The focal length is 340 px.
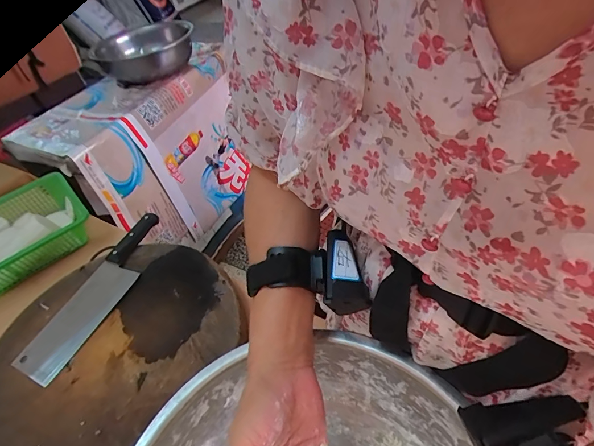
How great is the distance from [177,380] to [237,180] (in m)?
1.11

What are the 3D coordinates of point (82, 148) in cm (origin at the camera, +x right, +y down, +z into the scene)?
(-56.5, -19.5, 89.2)

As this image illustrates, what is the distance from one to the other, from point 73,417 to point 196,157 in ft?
3.02

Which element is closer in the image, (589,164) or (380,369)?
(589,164)

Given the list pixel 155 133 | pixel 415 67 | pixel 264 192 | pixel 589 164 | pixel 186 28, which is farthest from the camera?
pixel 186 28

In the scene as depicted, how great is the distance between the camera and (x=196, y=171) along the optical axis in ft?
4.00

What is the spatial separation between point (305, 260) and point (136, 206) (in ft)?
2.87

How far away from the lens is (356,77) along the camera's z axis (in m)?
0.18

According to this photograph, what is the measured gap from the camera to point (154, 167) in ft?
3.41

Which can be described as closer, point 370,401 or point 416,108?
point 416,108

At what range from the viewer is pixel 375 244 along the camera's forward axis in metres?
0.31

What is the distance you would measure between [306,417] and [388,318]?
0.10m

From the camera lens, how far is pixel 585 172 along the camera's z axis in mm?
131

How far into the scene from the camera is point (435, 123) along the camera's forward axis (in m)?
0.16

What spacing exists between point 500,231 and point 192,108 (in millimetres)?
1143

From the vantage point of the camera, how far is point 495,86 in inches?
5.60

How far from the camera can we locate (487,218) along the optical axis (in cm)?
16.9

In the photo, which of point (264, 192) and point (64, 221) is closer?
point (264, 192)

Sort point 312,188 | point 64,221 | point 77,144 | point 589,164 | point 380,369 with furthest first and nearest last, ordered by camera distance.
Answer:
point 77,144
point 64,221
point 380,369
point 312,188
point 589,164

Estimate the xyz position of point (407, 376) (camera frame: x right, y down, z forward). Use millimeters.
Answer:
(110, 152, 336)

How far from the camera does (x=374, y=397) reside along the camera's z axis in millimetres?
378

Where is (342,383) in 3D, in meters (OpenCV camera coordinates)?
(0.052, 0.185, 0.390)

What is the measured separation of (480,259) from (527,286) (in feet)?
0.07
